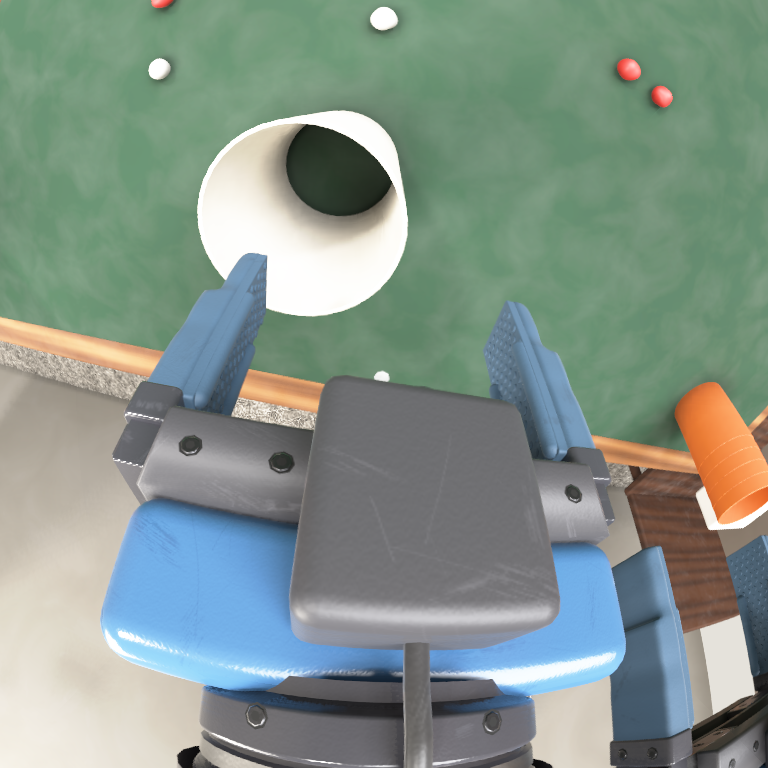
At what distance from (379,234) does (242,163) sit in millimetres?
96

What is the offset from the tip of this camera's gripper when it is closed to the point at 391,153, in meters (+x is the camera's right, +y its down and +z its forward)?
(0.004, -0.095, 0.035)

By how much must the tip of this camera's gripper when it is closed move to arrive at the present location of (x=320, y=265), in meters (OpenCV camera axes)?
(-0.040, -0.043, 0.085)

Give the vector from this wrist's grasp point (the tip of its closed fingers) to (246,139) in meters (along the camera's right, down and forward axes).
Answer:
(-0.064, -0.081, -0.006)

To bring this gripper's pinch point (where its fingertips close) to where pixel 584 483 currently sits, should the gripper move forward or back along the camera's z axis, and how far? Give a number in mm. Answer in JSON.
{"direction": "back", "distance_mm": 76}

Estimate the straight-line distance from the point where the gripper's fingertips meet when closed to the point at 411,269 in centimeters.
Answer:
18.6

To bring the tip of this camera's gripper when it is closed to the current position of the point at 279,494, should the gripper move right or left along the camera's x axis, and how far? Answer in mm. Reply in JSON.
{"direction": "left", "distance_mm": 18}

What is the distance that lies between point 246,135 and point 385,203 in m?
0.142

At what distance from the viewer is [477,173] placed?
0.864 feet

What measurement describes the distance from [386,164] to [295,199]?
0.514 ft

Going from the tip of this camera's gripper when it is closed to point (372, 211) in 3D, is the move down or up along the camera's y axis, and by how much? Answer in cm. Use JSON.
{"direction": "up", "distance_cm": 10.0}

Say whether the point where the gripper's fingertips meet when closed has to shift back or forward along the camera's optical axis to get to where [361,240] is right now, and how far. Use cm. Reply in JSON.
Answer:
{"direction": "forward", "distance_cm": 9.7}

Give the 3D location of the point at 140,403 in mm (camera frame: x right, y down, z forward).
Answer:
(-57, 5, 79)

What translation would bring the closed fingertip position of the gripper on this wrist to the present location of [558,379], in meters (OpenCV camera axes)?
(0.057, 0.031, -0.035)

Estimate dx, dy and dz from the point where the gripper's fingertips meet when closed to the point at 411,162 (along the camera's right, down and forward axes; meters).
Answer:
(0.021, -0.134, 0.107)

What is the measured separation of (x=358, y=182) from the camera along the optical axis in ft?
0.903

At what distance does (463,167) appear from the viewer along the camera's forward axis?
0.857ft

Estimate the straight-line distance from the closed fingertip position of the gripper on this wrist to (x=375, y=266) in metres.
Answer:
0.064

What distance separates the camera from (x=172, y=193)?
278mm

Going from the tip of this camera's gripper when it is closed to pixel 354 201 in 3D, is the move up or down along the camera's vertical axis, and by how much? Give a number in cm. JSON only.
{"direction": "up", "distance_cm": 11.2}
